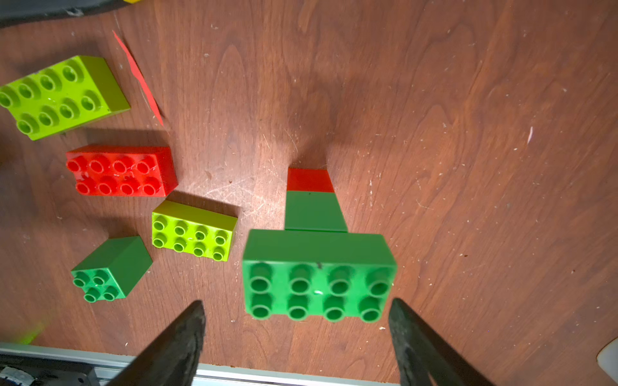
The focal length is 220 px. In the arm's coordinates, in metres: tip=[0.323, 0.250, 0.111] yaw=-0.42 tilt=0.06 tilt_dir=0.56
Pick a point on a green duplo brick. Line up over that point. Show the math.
Green duplo brick: pixel (317, 267)
Going straight down, the gripper lands at: (299, 312)
Gap right in the image ≈ 0.007 m
Gap up in the image ≈ 0.026 m
Image right, in the arm's axes = (cos(yaw), sin(yaw)) = (cos(-0.42), sin(-0.42)) = (0.913, -0.408)
Image up, in the arm's axes = (-sin(yaw), cos(yaw)) = (0.408, 0.913)
Move = gap right × image right + gap up × image up = 0.007 × (0.913, -0.408) + 0.026 × (0.408, 0.913) = (0.017, 0.021) m
Goal = tip + move = (0.323, 0.250) + (0.017, 0.021) = (0.340, 0.271) m
Length of the move = √(0.017² + 0.021²) = 0.027 m
Lined up to begin with (within 0.02 m)? 0.027 ≥ 0.02, so no
